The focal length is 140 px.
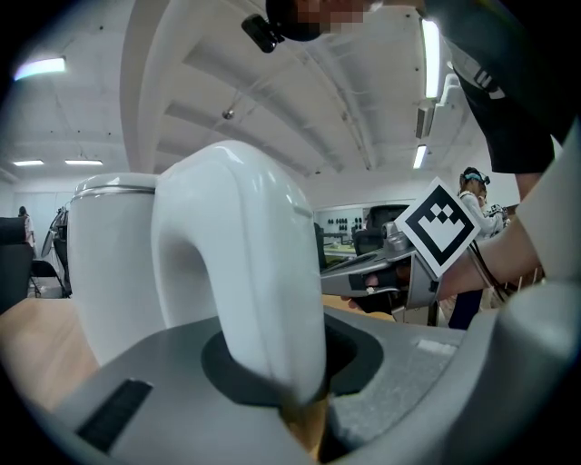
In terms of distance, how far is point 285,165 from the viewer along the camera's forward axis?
4155 millimetres

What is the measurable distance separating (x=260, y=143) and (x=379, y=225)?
142.00 inches

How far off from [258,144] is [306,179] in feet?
7.77

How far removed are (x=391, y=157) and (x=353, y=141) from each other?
64.35 inches

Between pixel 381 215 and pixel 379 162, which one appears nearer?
pixel 381 215

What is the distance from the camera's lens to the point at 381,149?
3.00 metres

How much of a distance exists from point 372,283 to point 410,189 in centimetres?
517.6

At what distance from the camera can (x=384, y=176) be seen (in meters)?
3.79

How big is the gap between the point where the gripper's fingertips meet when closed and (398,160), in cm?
512.5

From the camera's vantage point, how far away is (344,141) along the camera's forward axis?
116.53 inches

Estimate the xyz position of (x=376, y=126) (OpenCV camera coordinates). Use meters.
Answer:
(1.817, -2.332, 2.238)

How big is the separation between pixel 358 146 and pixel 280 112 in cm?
198.7

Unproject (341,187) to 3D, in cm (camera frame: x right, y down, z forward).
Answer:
(172.9, -163.4, 449.5)

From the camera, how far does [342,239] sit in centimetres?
428.8

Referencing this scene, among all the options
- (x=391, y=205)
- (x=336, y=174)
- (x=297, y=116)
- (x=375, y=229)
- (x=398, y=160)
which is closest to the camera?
(x=391, y=205)

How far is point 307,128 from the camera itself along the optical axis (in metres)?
2.63

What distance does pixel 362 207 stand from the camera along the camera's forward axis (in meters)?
4.36

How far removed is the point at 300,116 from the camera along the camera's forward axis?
227.7cm

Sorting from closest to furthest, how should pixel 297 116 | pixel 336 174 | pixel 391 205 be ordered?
pixel 391 205 < pixel 297 116 < pixel 336 174

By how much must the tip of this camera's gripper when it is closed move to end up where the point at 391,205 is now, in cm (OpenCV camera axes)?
(55.9, -21.7, 56.5)

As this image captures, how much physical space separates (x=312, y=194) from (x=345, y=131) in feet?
8.49

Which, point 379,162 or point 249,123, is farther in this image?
point 379,162

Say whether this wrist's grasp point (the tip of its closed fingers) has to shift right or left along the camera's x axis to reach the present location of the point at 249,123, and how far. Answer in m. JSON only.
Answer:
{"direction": "left", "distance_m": 0.937}

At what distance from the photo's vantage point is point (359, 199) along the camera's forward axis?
427.1 cm

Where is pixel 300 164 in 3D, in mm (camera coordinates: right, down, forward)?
(268, -2375, 4382)
